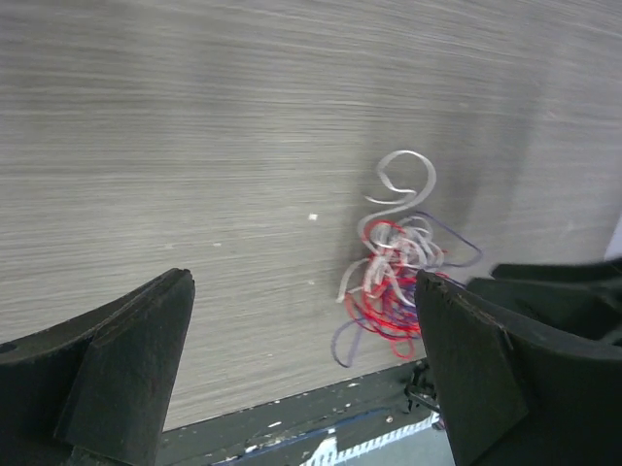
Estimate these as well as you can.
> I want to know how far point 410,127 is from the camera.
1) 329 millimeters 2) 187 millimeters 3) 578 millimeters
1
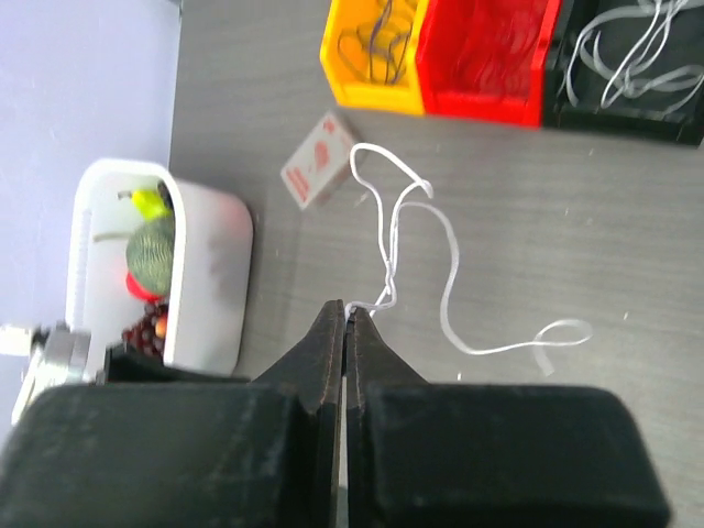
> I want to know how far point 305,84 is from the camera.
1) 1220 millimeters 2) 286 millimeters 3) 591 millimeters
3
